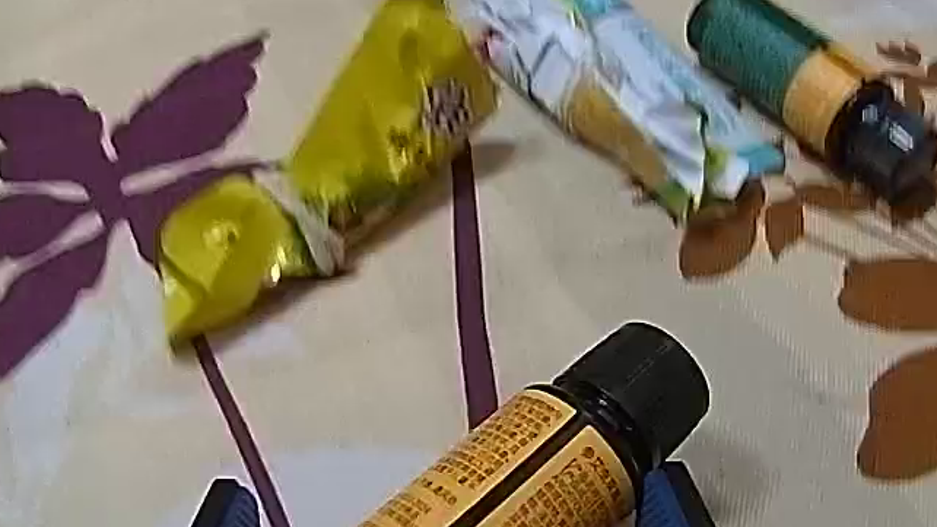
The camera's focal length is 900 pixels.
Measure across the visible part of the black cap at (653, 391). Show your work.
True size ≈ 1.9 cm
Endpoints: (596, 345), (696, 426)
Apparent size = √((696 - 596)² + (426 - 345)²) = 129 px
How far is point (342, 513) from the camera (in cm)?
14.6
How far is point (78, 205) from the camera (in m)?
0.203
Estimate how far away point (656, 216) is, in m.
0.187
